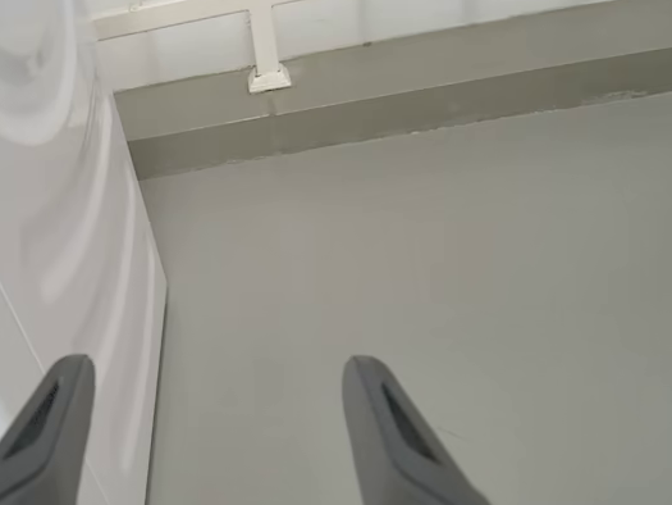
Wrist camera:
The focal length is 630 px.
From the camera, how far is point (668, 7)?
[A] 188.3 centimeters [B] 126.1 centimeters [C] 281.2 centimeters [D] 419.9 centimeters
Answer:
[B] 126.1 centimeters
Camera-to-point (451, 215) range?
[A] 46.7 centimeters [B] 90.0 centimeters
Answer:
[B] 90.0 centimeters
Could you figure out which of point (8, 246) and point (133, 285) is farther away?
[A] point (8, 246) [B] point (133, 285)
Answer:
[B] point (133, 285)
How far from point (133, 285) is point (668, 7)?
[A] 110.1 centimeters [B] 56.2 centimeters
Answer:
[A] 110.1 centimeters
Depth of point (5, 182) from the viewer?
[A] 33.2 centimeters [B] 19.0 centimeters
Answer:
[A] 33.2 centimeters
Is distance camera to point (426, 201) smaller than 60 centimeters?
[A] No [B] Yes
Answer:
[A] No
